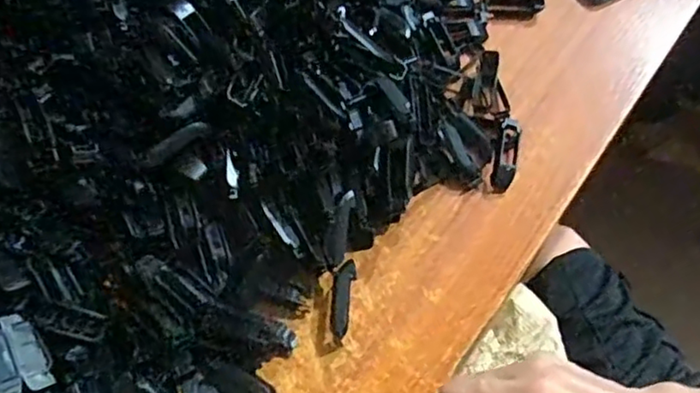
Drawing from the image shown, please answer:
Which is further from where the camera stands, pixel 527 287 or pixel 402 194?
pixel 527 287

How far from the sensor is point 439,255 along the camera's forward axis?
44.1 centimetres

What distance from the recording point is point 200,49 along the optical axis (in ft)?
1.445

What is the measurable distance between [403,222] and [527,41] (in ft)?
0.634

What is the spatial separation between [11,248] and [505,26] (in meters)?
0.388

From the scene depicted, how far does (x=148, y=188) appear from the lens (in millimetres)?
433

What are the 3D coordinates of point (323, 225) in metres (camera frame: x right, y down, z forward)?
(-0.015, 0.019, 0.431)

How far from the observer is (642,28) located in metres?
0.493

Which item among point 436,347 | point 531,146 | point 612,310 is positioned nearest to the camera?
point 436,347

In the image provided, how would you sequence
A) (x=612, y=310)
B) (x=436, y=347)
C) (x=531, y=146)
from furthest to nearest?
1. (x=612, y=310)
2. (x=531, y=146)
3. (x=436, y=347)

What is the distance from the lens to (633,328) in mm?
502

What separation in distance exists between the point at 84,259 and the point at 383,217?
0.614ft

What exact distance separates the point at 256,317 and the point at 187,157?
0.115m

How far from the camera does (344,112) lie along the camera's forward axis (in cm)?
43.3

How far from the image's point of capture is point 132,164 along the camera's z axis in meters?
0.432

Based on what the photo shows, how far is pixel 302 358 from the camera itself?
16.60 inches

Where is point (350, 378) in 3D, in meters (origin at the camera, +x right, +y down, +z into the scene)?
(0.003, 0.118, 0.415)

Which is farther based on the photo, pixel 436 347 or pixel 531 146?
pixel 531 146

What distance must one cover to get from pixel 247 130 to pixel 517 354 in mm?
279

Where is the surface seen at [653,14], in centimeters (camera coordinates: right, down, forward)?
(26.7, -16.0, 49.6)

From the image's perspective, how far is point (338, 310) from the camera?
42.8 centimetres

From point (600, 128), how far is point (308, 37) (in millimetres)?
237

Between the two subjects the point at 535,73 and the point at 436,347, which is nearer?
the point at 436,347
